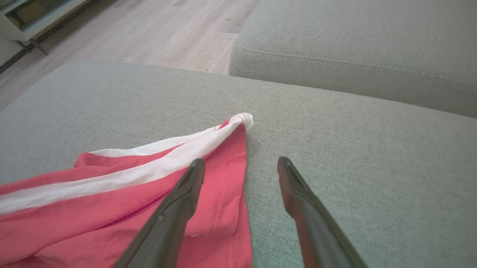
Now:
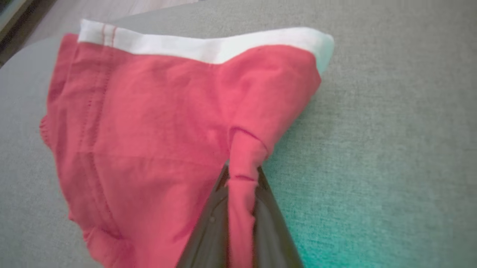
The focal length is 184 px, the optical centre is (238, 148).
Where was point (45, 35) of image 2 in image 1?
[97, 37]
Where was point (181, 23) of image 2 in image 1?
[219, 104]
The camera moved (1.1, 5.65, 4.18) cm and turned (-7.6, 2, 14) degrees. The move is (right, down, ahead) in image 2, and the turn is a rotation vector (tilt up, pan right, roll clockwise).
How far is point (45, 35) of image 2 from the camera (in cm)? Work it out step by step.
In image 1: (97, 37)
Lens distortion: too large to triangulate
Estimated depth: about 124.5 cm
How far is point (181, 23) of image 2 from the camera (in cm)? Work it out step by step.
In image 1: (219, 104)
Lens distortion: small
With the camera's turn undone = (219, 104) rotated by (7.6, -2, -14) degrees = (198, 84)
Parallax in y = 84 - 23 = 61 px
Pixels from centre = 84 - 148 = -64 px
Depth = (focal length * move down - pixels from centre * move ahead) / parallax = (184 * 5.65 - (-64) * 4.18) / 61 = (1039.6 - (-267.52)) / 61 = 1307.12 / 61 = 21.4 cm
